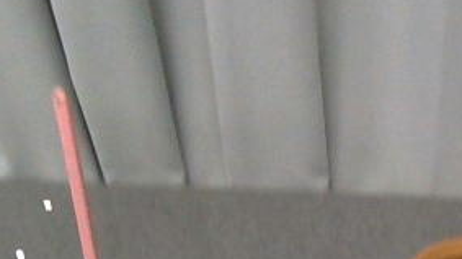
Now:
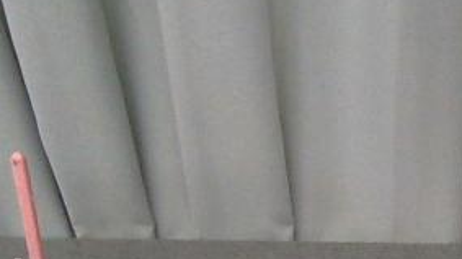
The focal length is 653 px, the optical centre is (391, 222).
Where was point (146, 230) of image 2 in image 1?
[177, 176]
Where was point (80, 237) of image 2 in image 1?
[110, 181]
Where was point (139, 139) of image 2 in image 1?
[172, 81]
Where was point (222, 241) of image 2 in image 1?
[256, 190]
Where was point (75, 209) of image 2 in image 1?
[106, 153]
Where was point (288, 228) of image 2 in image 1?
[323, 179]
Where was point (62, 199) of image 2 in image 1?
[92, 142]
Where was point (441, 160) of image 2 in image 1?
out of view
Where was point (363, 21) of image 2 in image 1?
out of view
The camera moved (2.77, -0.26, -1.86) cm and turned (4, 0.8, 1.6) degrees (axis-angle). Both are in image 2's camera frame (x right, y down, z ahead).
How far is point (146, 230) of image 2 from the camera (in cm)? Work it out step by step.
In image 1: (177, 176)
Lens distortion: small
With the camera's turn undone = (177, 176) rotated by (-4, -0.8, -1.6) degrees = (167, 228)
Disparity in x = 167 - 146 = 21 px
Pixels from centre = 167 - 391 = -224 px
Depth = (focal length * move right - pixels from centre * move ahead) / disparity = (653 * 2.77 - (-224) * (-1.86)) / 21 = (1808.81 - 416.64) / 21 = 1392.17 / 21 = 66.3 cm
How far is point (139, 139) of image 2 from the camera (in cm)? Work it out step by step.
In image 1: (172, 81)
Lens distortion: small
With the camera's turn undone = (172, 81) rotated by (-4, -0.8, -1.6) degrees = (161, 134)
Disparity in x = 161 - 139 = 22 px
Pixels from centre = 161 - 391 = -230 px
Depth = (focal length * move right - pixels from centre * move ahead) / disparity = (653 * 2.77 - (-230) * (-1.86)) / 22 = (1808.81 - 427.8) / 22 = 1381.01 / 22 = 62.8 cm
